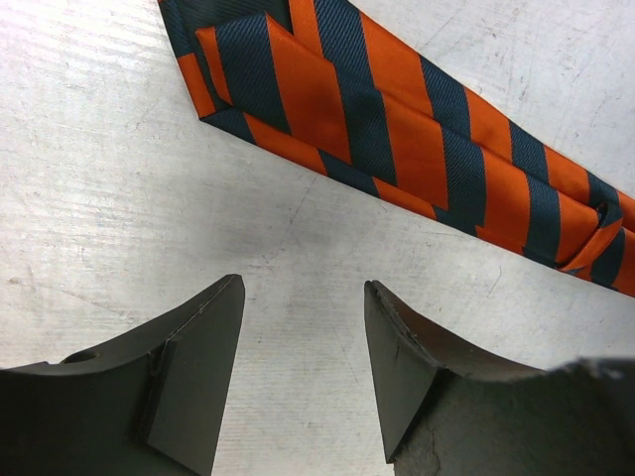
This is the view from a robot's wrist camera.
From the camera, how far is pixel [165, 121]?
Around 157 mm
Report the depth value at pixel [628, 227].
Around 232 mm
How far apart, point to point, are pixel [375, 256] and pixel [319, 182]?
Around 51 mm
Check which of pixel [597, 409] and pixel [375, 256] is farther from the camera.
Pixel [375, 256]
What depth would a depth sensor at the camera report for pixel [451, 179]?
Around 190 mm
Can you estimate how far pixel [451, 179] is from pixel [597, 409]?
Around 170 mm
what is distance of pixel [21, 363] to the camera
Around 181 mm
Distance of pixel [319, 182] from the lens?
Around 183 mm
